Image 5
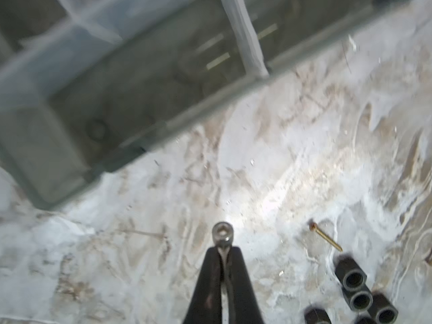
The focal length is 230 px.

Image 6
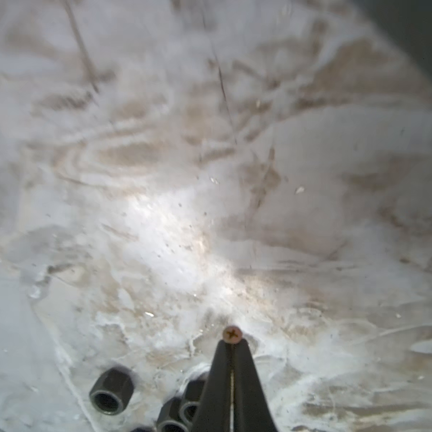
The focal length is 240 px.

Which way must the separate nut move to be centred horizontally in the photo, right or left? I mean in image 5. Left.
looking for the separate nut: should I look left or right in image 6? Left.
